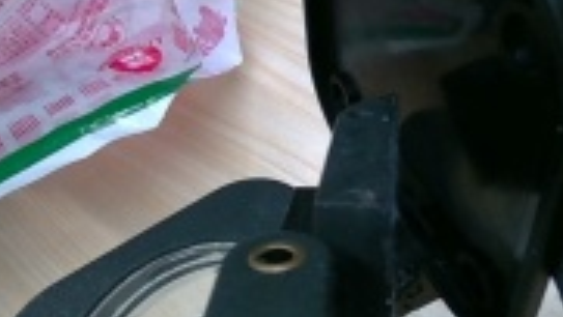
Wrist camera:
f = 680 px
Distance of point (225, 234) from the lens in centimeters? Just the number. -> 15
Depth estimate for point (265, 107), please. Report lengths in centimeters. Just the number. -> 29
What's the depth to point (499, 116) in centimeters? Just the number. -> 7
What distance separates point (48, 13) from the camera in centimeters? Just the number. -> 32
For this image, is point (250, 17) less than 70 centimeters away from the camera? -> Yes
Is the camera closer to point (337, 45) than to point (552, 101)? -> No
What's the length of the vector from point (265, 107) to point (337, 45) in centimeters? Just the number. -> 17
